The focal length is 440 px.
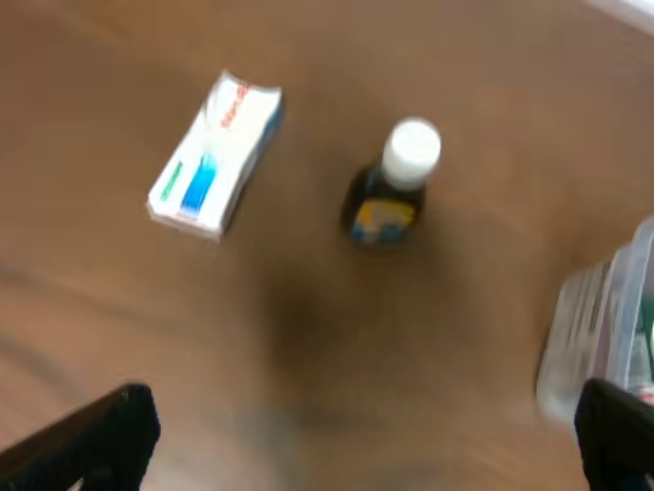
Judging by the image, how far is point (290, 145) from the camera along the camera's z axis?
1.193 ft

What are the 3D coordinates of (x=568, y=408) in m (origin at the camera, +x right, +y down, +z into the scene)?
(0.164, 0.111, 0.287)

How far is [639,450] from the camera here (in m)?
0.072

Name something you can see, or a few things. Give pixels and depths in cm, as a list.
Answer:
- packet (214, 153): 32.0 cm
- bottle (390, 198): 27.4 cm
- container (598, 321): 27.1 cm

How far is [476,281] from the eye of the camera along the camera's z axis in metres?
0.341

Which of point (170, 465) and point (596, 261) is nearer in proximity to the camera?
point (170, 465)

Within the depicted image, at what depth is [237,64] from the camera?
38.6cm

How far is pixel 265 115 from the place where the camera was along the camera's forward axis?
0.339 meters

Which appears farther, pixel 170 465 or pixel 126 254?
pixel 126 254

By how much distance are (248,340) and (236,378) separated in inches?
1.02

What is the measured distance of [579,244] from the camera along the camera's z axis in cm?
36.4

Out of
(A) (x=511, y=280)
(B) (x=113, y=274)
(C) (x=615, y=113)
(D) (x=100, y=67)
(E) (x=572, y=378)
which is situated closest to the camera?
(E) (x=572, y=378)

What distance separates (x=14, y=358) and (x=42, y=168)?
134 millimetres

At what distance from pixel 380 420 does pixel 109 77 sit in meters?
0.337

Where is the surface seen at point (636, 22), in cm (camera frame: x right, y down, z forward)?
(35.2, -25.3, 47.4)

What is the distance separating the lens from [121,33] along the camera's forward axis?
383 millimetres

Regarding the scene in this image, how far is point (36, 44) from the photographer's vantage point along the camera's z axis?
369 millimetres

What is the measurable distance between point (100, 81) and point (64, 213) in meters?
0.116
